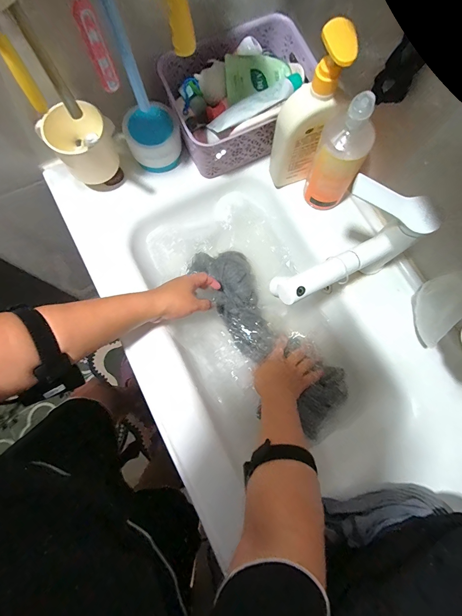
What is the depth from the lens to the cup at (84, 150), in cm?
45.8
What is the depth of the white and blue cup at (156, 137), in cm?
49.5
